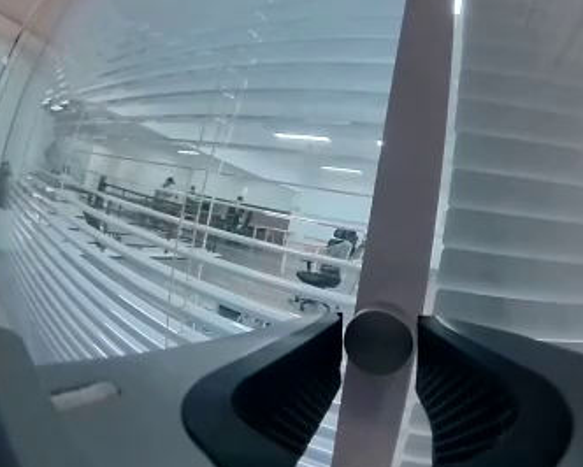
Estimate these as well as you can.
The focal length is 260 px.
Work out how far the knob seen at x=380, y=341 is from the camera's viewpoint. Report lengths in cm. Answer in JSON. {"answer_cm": 9.7}
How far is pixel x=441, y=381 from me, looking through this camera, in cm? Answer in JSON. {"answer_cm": 7.8}
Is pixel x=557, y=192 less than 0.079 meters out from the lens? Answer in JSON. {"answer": false}
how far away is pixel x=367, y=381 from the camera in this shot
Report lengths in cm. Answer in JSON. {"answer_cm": 10.1}
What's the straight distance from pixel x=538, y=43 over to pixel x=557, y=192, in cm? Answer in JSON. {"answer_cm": 12.3}
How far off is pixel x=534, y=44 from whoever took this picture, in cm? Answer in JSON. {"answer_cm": 11.0}
